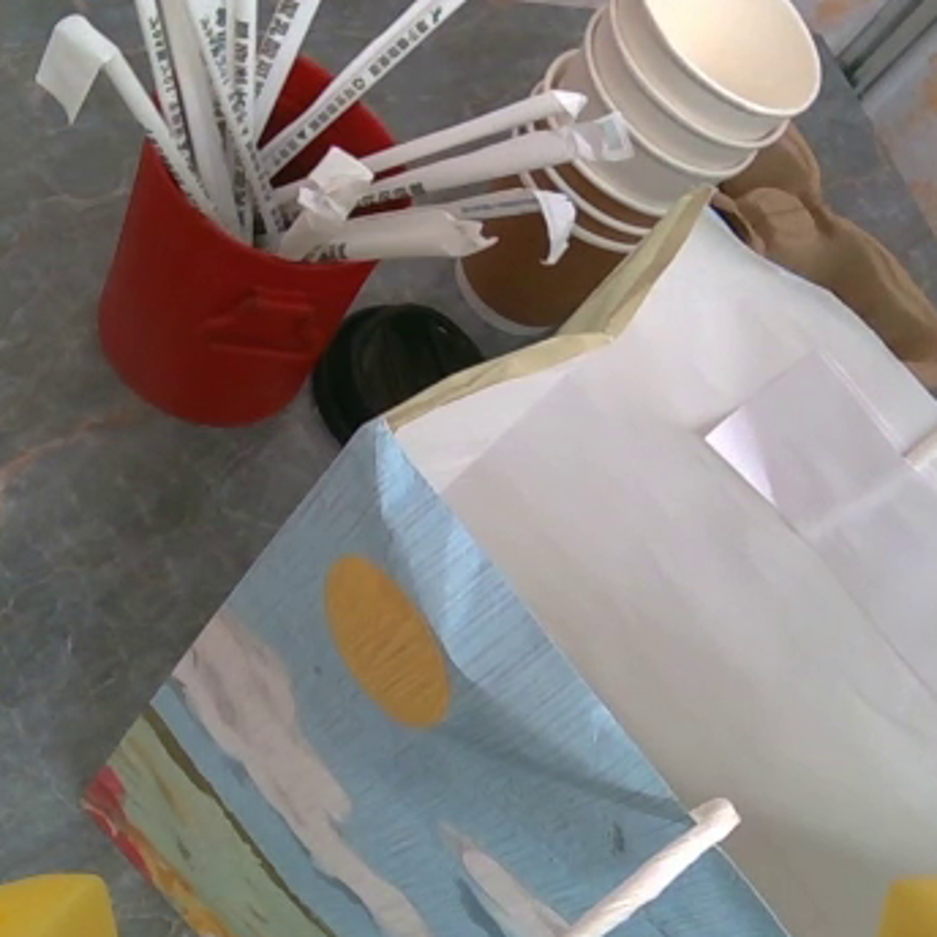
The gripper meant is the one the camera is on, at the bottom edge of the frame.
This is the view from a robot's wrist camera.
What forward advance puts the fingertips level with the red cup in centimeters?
About 30.0 cm.
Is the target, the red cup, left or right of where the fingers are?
Left, no doubt.
